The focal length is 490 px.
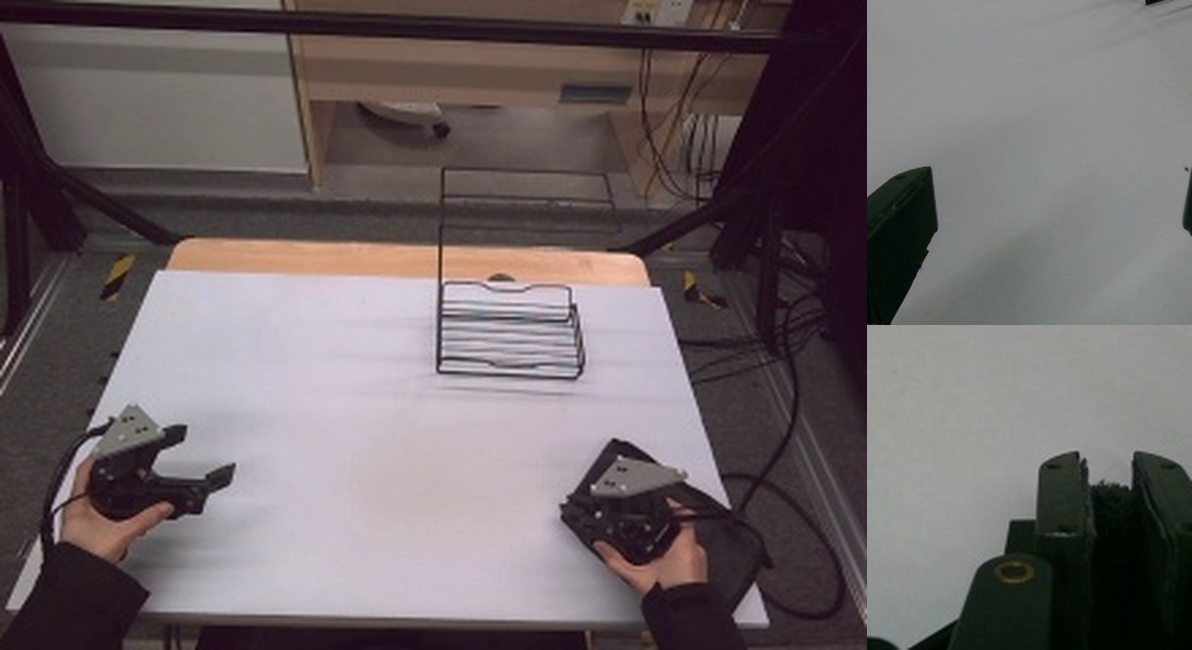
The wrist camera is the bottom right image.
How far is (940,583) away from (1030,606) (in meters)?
0.060

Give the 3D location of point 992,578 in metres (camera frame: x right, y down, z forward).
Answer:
(-0.005, 0.013, 0.069)

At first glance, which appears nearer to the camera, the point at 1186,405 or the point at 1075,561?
the point at 1075,561

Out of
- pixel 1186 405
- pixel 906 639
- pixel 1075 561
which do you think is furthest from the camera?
pixel 1186 405

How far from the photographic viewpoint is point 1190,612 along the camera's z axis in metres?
0.076

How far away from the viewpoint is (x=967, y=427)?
0.445 ft

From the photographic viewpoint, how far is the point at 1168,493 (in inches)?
3.29

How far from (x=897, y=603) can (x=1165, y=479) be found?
6.9 cm

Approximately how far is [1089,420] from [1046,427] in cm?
1.2

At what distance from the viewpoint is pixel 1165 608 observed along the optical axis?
77mm

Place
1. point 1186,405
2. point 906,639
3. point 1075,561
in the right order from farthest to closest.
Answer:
point 1186,405, point 906,639, point 1075,561

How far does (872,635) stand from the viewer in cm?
11.6

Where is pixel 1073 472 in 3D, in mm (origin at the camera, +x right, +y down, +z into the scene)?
(8, -3, 91)

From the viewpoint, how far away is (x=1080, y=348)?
0.474ft

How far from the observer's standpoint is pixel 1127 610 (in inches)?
3.62

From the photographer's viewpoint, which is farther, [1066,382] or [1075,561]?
[1066,382]

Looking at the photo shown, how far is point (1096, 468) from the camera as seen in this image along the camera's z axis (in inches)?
5.10

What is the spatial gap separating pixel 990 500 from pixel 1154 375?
0.197 feet

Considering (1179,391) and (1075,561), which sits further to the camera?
(1179,391)

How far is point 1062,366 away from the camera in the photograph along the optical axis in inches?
5.61

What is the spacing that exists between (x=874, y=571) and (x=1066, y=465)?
0.057 meters

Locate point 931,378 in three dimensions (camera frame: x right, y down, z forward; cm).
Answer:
(-2.8, -3.2, 14.2)

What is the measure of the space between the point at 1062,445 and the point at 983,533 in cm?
3.2
